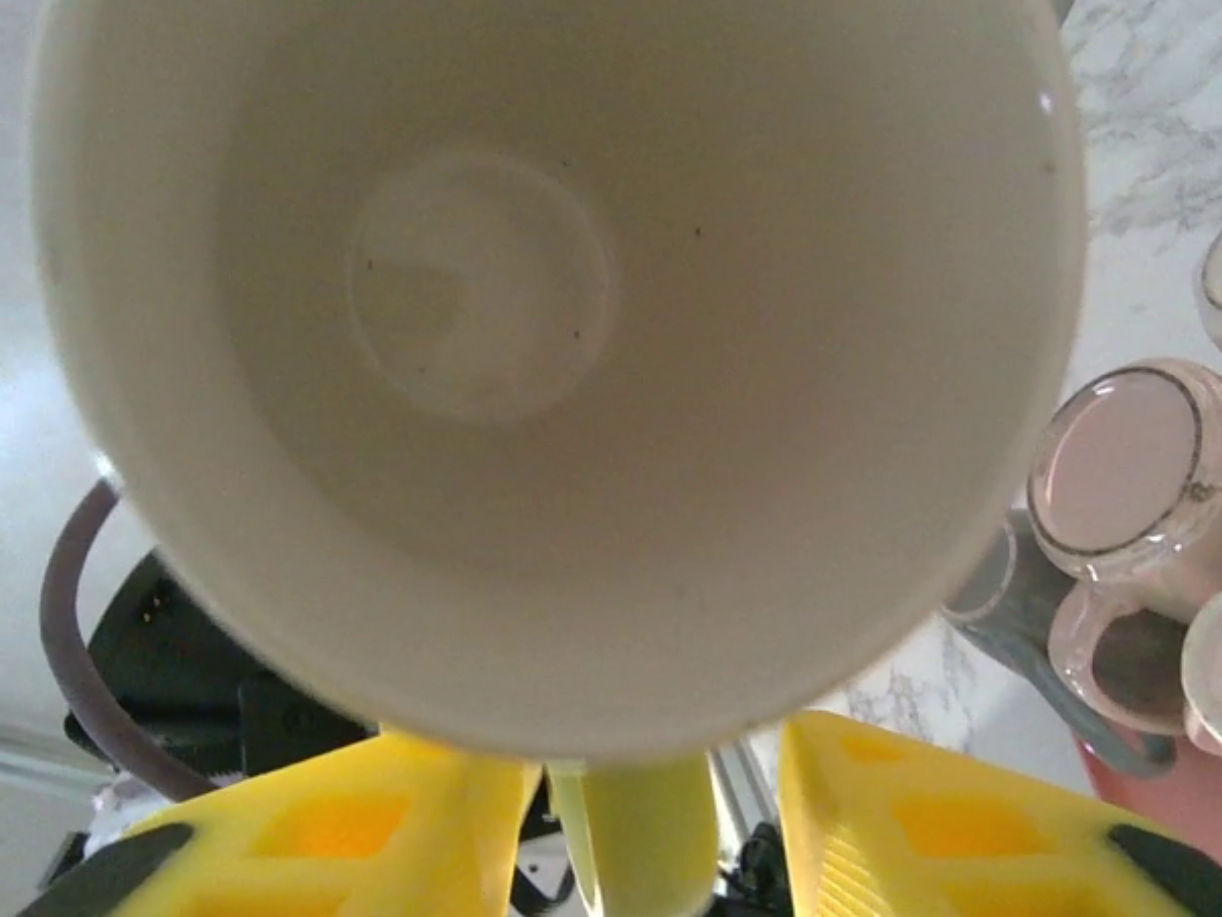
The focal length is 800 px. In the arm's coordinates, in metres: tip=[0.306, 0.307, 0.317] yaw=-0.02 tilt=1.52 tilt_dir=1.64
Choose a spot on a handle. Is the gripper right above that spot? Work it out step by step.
Handle: pixel (632, 837)
Where the gripper would land: right of the picture
Offset right in the picture ~ -0.008 m
Offset up in the picture ~ -0.007 m
Picture right, in the arm's axes = (cos(yaw), sin(yaw)) = (cos(-0.02), sin(-0.02)) = (1.000, -0.020)
Picture up, in the arm's axes = (-sin(yaw), cos(yaw)) = (0.020, 1.000)
Move = offset right * picture right + offset up * picture up = -0.008 * (1.000, -0.020) + (-0.007) * (0.020, 1.000) = (-0.008, -0.007) m
Goal = tip + move = (0.306, 0.307) + (-0.008, -0.007) = (0.298, 0.300) m
Length of the move = sqrt((-0.008)**2 + (-0.007)**2) = 0.011 m
Lined up (within 0.02 m)? 0.011 < 0.02, so yes
